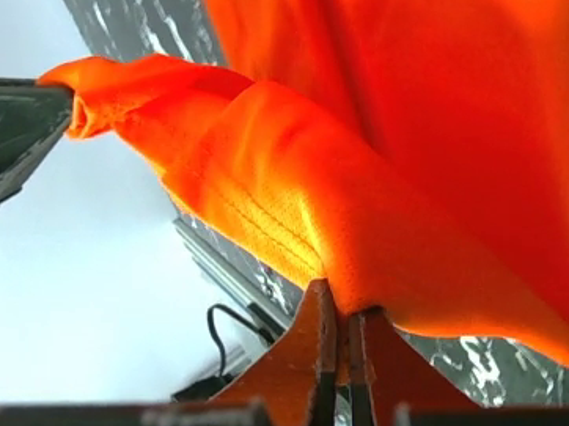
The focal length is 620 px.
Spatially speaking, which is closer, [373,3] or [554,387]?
[373,3]

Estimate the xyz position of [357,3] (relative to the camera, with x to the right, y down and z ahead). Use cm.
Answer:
(2.6, -7.5, 21.7)

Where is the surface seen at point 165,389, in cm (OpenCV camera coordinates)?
(-18.7, 28.2, 101.3)

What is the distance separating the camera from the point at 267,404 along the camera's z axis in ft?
0.246

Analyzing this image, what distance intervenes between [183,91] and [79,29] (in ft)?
1.555

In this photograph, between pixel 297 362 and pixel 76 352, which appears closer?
pixel 297 362

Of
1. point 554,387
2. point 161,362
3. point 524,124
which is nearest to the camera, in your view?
point 524,124

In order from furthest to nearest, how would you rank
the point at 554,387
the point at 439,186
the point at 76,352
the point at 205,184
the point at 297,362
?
the point at 76,352 → the point at 554,387 → the point at 439,186 → the point at 205,184 → the point at 297,362

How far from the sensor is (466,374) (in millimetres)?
345

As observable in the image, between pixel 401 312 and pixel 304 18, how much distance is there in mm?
161

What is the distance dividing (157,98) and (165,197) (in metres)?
0.622

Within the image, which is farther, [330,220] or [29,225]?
[29,225]

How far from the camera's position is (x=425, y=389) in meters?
0.080

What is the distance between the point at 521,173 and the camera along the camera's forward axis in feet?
0.631

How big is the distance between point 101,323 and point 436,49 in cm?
79.5

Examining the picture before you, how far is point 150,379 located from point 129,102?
0.806 meters

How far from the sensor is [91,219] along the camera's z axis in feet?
2.698

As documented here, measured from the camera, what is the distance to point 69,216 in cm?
80.5

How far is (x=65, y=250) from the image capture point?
0.824 m

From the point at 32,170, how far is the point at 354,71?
17.1 centimetres

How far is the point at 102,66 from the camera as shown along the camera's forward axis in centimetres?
27.6

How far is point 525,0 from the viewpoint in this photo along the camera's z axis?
0.505ft

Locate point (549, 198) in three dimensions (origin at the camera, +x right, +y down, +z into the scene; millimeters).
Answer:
(84, -4, 186)
